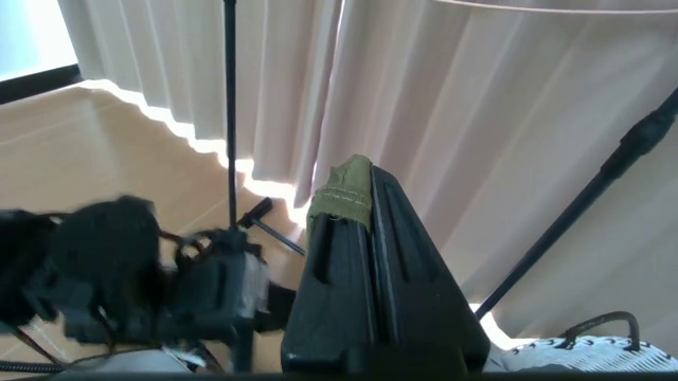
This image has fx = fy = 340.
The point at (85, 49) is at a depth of 139 cm.
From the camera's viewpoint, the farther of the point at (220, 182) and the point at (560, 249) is the point at (220, 182).
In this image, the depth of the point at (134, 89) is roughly 142 cm.
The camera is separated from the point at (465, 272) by 113 cm.
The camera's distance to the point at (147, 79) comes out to 133 cm.
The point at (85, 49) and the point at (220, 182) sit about 79 cm from each other.
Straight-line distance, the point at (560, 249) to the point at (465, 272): 30 cm.
